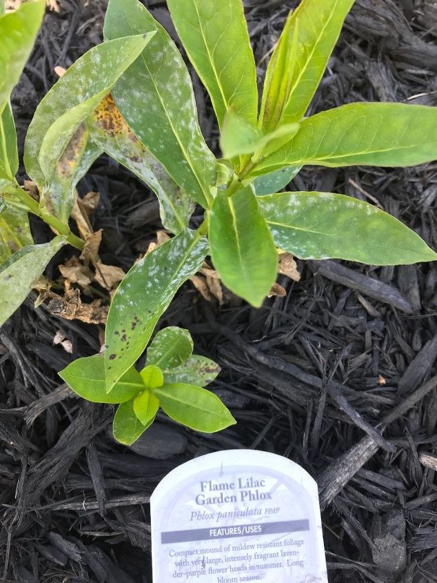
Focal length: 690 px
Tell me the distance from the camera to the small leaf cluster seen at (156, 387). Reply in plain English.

Seen from the camera, the small leaf cluster seen at (156, 387) lies at a depth of 11.7 in.

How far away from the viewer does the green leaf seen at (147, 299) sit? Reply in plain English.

From the viewpoint of this photo, the green leaf seen at (147, 299) is 10.2 in away.

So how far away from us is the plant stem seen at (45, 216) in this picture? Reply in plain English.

The plant stem seen at (45, 216) is at a depth of 10.8 in.

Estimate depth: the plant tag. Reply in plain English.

From where the picture was taken, the plant tag is about 11.4 in away.

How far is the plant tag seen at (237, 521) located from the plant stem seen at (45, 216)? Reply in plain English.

The direct distance between the plant tag seen at (237, 521) and the plant stem seen at (45, 216) works out to 5.9 in.

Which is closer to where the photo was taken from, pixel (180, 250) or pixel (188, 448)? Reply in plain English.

The nearer to the camera, of pixel (180, 250) and pixel (188, 448), is pixel (180, 250).

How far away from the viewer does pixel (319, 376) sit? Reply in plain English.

Relative to the camera, pixel (319, 376) sits at a depth of 13.3 in.

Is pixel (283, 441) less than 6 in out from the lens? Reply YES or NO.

NO

